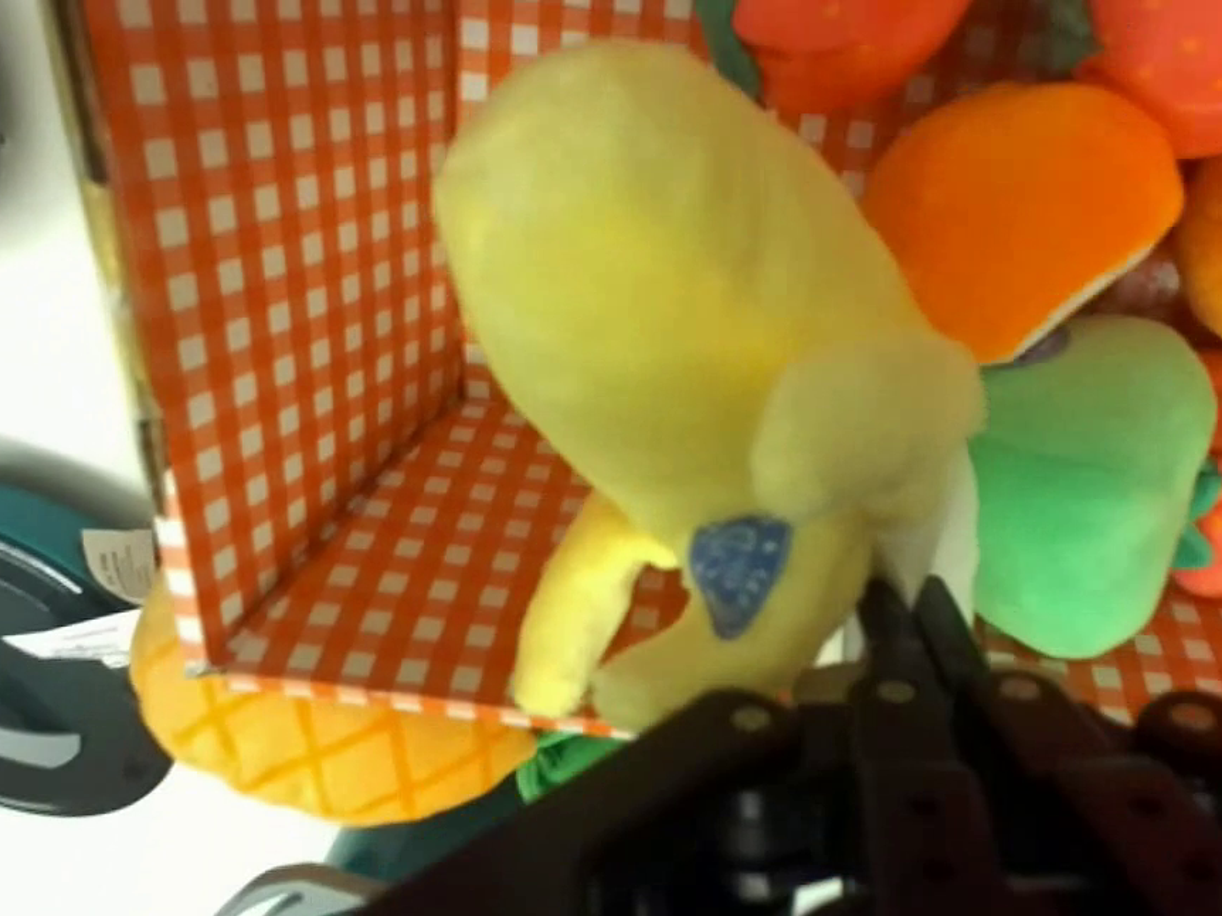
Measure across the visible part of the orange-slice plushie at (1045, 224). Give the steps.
Physical span ≈ 4.4 cm
Edge pixels: (951, 103), (1097, 291)
Apparent span = sqrt((1097 - 951)^2 + (291 - 103)^2) = 238 px
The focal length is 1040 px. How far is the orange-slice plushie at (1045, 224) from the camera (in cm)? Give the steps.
Depth = focal length * physical span / apparent span = 1040 * 4.4 / 238 = 19.2 cm
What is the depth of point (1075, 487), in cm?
18.6
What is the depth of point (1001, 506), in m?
0.191
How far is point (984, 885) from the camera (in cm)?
8.7
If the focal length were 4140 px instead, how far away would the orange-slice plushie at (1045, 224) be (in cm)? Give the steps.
Depth = focal length * physical span / apparent span = 4140 * 4.4 / 238 = 76.5 cm
